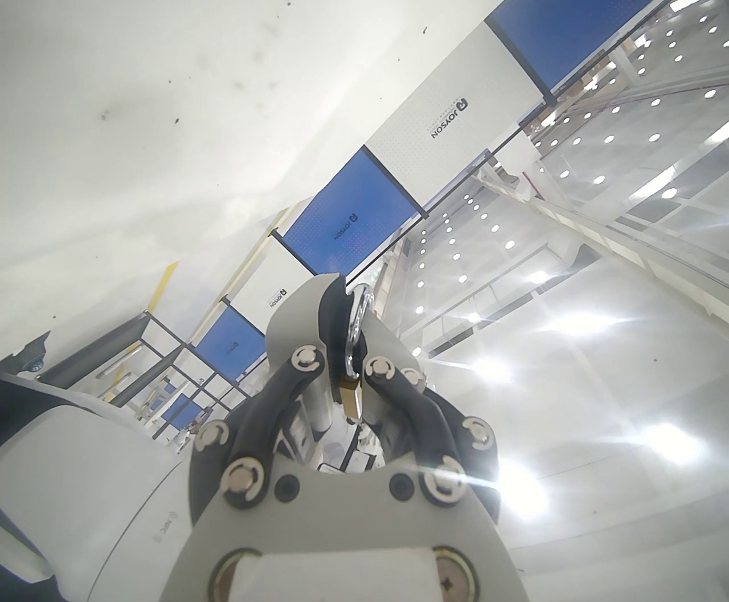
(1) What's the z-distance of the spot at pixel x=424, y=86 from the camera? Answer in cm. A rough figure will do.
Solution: Along the camera's viewing axis, the spot at pixel x=424, y=86 is 252 centimetres out.
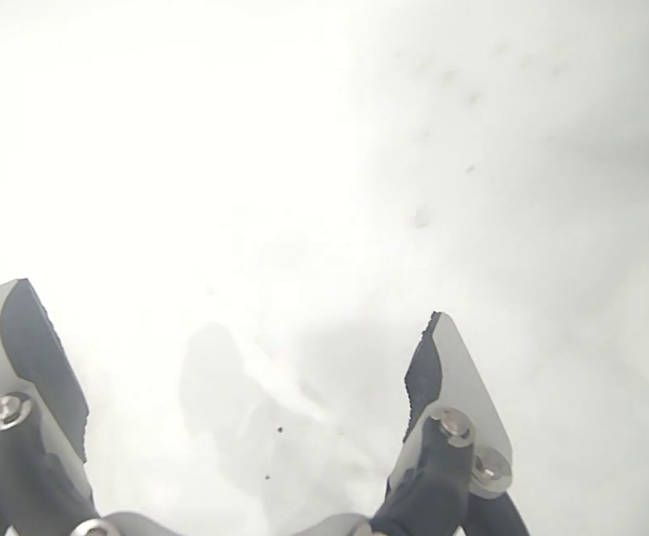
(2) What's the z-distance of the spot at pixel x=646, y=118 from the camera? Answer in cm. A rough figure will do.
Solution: Along the camera's viewing axis, the spot at pixel x=646, y=118 is 21 centimetres out.
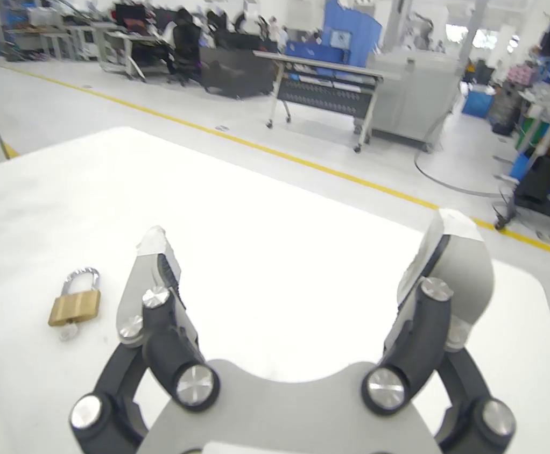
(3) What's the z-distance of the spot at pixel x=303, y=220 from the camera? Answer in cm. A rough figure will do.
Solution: Along the camera's viewing axis, the spot at pixel x=303, y=220 is 45 centimetres out.
